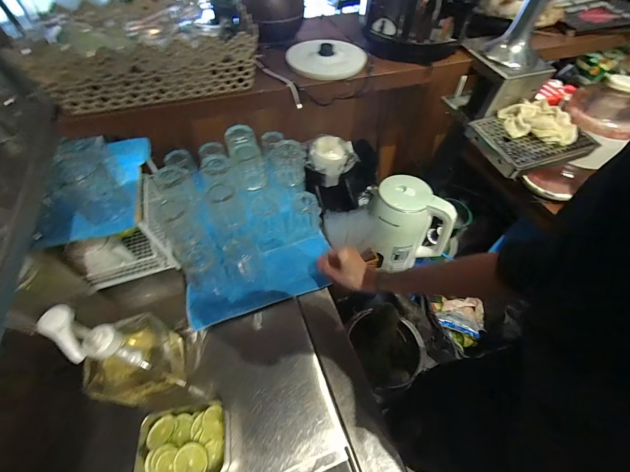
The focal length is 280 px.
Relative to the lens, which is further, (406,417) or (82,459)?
(82,459)

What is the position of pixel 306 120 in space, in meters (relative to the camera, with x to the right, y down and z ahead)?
(-0.027, -0.356, 0.876)

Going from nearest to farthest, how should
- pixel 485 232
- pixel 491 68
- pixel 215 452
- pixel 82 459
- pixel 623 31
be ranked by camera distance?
pixel 215 452 < pixel 82 459 < pixel 491 68 < pixel 623 31 < pixel 485 232

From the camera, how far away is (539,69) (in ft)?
1.972

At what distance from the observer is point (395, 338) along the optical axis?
85.0 centimetres

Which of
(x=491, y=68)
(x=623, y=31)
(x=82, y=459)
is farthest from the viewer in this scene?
(x=623, y=31)

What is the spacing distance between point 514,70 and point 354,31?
0.360 metres

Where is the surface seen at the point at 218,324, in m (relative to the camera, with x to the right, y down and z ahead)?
(-0.205, 0.187, 0.600)

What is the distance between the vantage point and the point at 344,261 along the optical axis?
52.6cm

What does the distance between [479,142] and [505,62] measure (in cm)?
16.6

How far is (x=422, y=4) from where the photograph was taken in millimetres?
1129

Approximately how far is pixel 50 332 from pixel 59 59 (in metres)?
0.369

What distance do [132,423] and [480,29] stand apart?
122.1cm

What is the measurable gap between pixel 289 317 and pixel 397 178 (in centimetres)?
43.7

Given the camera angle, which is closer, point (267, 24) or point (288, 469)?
point (288, 469)

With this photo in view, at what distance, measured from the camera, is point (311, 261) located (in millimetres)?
705

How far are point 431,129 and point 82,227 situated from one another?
913mm

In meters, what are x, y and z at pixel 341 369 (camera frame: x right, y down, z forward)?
(0.051, 0.262, 0.553)

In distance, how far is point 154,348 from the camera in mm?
513

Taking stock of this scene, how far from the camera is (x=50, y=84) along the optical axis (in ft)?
1.361

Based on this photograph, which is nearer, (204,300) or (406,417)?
(406,417)

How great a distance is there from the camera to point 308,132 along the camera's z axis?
91.9 cm

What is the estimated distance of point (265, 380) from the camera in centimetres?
55.1
